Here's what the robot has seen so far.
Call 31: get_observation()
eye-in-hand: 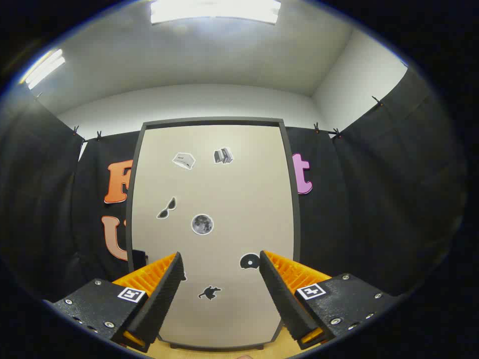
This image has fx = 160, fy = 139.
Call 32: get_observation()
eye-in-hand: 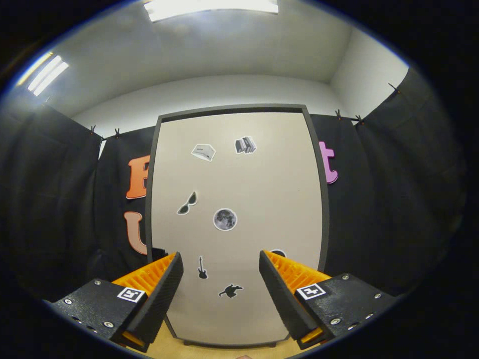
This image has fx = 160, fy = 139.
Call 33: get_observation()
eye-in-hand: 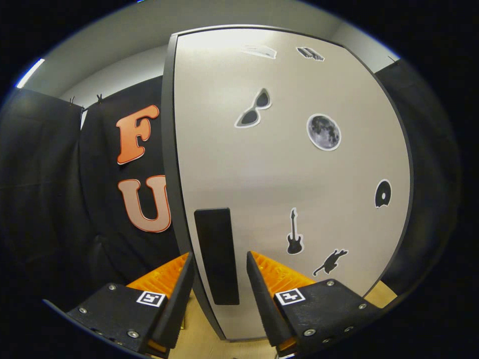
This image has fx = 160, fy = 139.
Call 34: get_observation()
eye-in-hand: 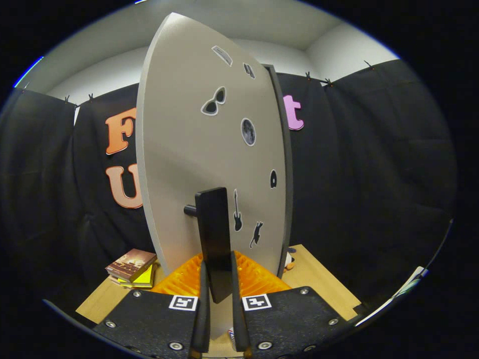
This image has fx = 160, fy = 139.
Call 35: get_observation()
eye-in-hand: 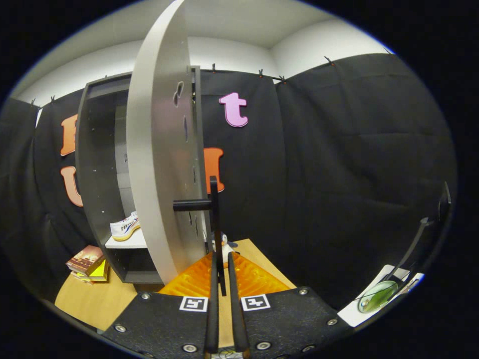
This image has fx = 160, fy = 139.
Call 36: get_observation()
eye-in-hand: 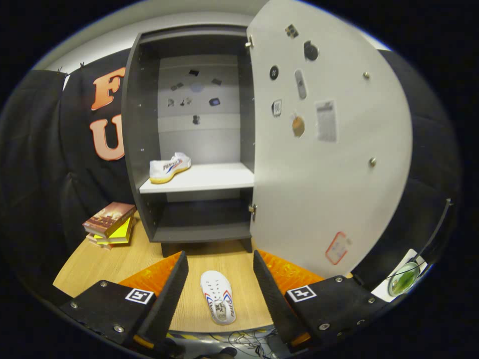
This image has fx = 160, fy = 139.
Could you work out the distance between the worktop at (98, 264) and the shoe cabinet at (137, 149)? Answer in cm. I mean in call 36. 52.2 cm.
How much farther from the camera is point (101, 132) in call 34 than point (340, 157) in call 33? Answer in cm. 50.5 cm.
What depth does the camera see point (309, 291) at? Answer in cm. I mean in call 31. 6.3 cm.
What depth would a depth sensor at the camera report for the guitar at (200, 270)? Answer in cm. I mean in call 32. 25.3 cm.
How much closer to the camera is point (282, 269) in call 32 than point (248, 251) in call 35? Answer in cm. 69.0 cm.
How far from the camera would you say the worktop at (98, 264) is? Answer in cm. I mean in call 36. 35.0 cm.
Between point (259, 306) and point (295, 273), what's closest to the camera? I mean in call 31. Point (295, 273).
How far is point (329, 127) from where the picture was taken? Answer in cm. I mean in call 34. 81.0 cm.
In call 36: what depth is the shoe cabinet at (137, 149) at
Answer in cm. 38.7 cm.
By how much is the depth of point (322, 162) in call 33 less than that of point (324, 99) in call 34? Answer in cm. 62.5 cm.
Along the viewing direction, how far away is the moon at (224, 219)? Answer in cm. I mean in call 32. 27.6 cm.
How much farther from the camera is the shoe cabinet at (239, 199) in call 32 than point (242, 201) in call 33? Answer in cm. 12.0 cm.
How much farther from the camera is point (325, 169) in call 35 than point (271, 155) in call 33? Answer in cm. 59.4 cm.
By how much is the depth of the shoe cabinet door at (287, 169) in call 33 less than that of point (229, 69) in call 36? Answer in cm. 37.6 cm.
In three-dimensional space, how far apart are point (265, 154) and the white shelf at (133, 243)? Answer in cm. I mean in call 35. 78.8 cm.
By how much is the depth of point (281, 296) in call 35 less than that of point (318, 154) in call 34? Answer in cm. 75.9 cm.
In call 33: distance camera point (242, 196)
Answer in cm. 16.3 cm.
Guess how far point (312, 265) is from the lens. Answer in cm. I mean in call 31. 71.0 cm.
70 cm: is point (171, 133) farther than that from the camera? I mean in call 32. No.
